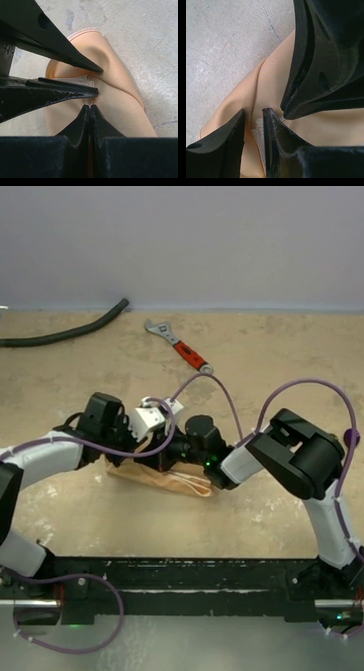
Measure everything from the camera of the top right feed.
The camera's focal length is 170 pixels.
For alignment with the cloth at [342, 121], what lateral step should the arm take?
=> 2.9 in to the right
